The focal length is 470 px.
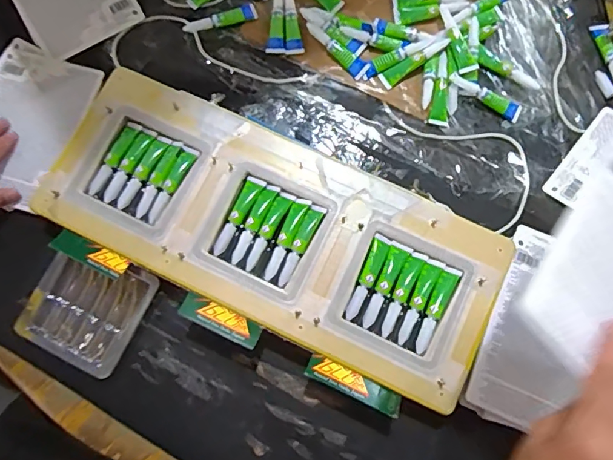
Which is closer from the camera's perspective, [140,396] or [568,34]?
[140,396]

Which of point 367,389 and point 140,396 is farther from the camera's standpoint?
point 140,396

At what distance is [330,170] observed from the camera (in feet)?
1.460

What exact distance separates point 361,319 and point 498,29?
35.2 cm

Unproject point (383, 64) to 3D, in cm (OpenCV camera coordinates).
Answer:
(8.1, -17.6, 50.0)

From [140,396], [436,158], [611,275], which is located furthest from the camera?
[436,158]

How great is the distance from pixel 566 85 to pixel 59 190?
1.746 feet

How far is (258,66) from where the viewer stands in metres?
0.514

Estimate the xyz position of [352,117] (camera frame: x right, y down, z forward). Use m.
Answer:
(0.049, -0.120, 0.500)

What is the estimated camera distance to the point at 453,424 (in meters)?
0.427

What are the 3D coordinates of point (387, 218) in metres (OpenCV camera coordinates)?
(0.075, -0.010, 0.436)

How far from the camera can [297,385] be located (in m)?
0.439

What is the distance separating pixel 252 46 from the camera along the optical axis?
20.45 inches

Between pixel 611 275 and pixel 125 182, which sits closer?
pixel 611 275

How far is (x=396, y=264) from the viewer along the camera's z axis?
0.431 m

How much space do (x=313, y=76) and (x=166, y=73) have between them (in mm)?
161

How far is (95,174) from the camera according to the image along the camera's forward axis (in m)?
0.450

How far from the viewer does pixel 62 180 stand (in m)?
0.446

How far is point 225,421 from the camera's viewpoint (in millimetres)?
431

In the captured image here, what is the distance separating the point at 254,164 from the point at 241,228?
63 mm

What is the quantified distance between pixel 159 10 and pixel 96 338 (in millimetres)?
362

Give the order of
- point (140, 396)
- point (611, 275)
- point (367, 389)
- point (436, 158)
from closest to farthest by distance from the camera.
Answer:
point (611, 275), point (367, 389), point (140, 396), point (436, 158)

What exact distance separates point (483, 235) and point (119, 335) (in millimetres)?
350
